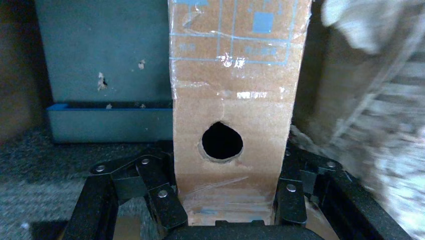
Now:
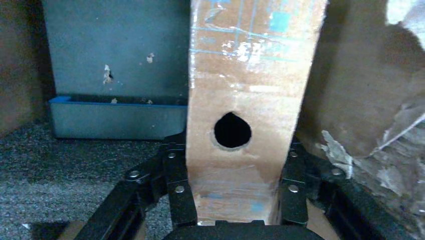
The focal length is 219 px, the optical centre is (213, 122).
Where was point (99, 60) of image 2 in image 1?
[94, 68]
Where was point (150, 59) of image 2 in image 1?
[141, 65]
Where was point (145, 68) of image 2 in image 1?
[137, 74]
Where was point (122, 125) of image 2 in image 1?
[117, 129]
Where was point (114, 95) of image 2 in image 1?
[108, 101]
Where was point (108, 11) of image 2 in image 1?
[99, 22]
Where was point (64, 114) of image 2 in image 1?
[61, 121]
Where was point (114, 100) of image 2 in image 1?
[109, 105]
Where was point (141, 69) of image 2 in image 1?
[133, 76]
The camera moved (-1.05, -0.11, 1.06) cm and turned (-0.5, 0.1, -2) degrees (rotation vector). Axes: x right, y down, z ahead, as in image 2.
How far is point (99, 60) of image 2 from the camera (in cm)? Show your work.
Match in image 1: (94, 68)
Lens distortion: small
With the camera's turn undone = (94, 68) rotated by (0.5, -0.1, 2) degrees = (95, 62)
Shift in x = 95 - 99 = -4 px, too small to triangulate
Estimated depth ≈ 21.8 cm
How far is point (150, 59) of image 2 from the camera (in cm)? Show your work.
Match in image 1: (141, 65)
Lens distortion: small
With the camera's turn undone = (141, 65) rotated by (0.5, -0.1, 2) degrees = (142, 60)
Shift in x = 142 - 150 = -8 px, too small to triangulate
Estimated depth ≈ 22.4 cm
